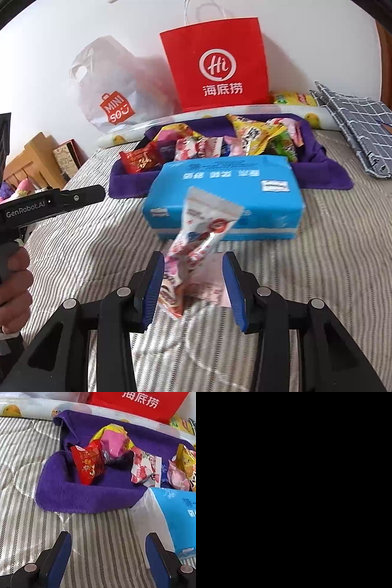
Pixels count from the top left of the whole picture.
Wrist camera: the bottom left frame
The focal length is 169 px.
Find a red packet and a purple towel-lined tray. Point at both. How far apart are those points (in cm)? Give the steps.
Red packet: pixel (87, 465), depth ≈ 20.6 cm
Purple towel-lined tray: pixel (61, 490), depth ≈ 18.4 cm
Gap in the image plane ≈ 4.1 cm
Depth gap = 20.6 − 18.4 = 2.2 cm
Straight-line distance = √(gap in the image plane² + depth gap²) = √(4.1² + 2.2²) = 4.7 cm
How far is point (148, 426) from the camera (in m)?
0.376
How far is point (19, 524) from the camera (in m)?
0.171
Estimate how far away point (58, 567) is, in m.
0.085
